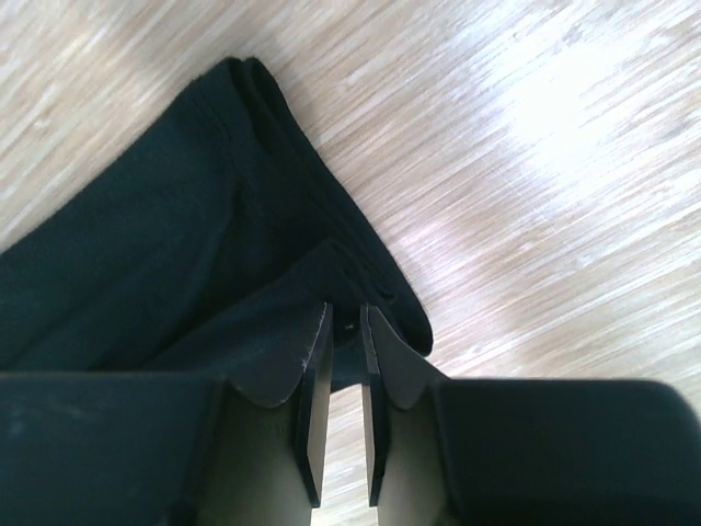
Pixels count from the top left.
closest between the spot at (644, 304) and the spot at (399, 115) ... The spot at (399, 115).
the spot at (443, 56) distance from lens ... 15 cm.
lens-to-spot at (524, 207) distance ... 18 cm.
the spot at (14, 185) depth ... 19 cm.
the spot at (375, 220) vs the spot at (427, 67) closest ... The spot at (427, 67).
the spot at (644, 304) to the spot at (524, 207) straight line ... 8 cm.
